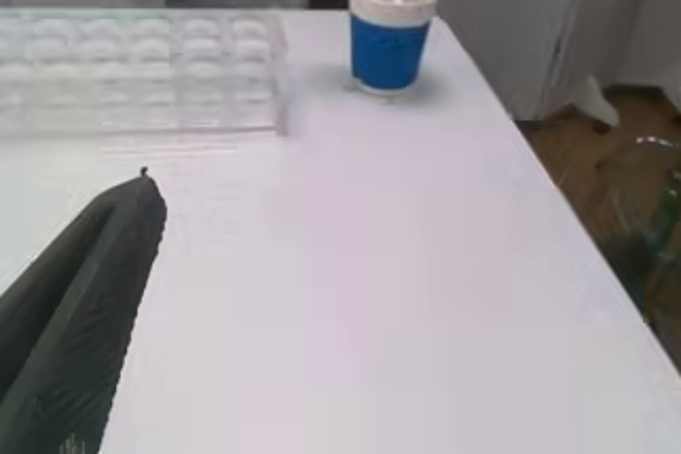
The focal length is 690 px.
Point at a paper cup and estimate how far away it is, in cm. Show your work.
Location: (388, 26)
Endpoints: (352, 31), (426, 31)
Size in pixels = 426 - 352 = 74 px
Actual size: about 6.2 cm
Depth = focal length * actual size / size in pixels = 690 * 6.2 / 74 = 57.8 cm
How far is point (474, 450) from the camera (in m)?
0.35
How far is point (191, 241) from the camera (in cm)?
44.6
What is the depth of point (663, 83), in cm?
211.3
